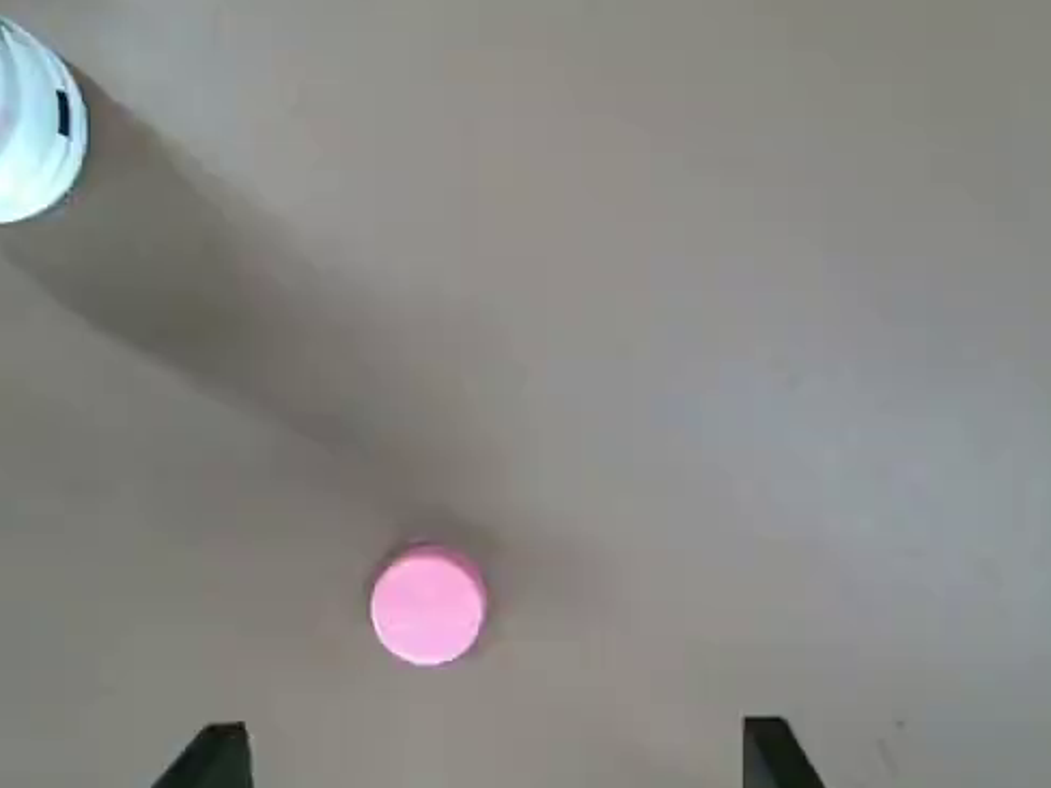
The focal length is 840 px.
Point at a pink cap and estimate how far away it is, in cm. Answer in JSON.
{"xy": [429, 608], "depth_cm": 29.0}
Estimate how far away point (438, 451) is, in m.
0.293
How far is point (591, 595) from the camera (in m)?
0.298
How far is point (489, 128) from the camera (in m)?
0.285
